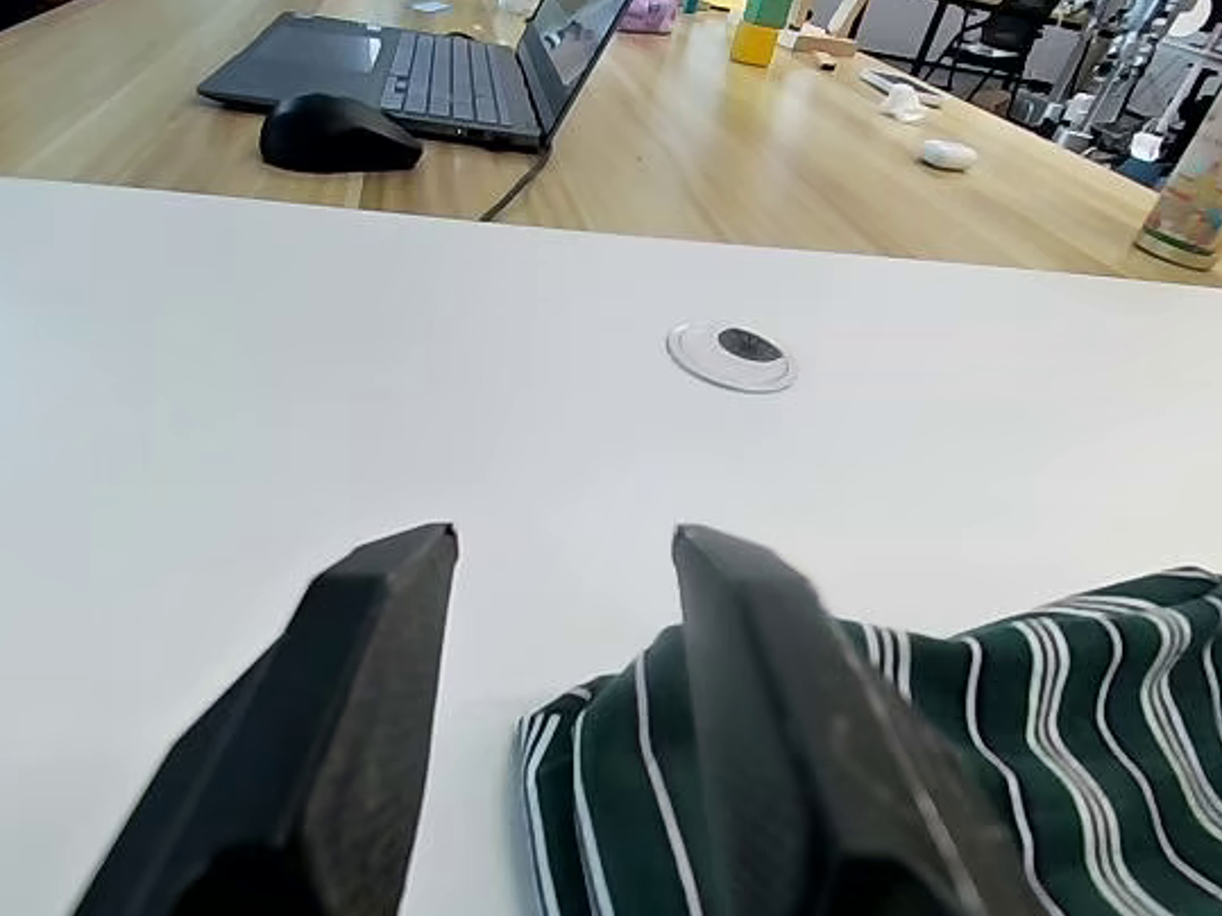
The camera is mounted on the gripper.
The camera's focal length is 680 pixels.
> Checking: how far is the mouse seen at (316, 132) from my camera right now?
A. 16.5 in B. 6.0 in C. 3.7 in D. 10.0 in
A
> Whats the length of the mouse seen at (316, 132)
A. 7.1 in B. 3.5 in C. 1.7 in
B
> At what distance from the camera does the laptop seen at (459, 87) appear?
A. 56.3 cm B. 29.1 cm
A
